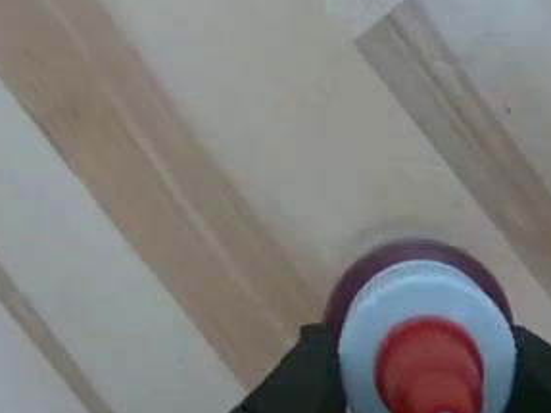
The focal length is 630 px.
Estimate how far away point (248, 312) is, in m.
0.191
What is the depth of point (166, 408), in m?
0.194
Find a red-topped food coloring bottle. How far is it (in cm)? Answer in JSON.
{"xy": [423, 364], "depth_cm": 8.4}
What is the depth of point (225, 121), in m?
0.187
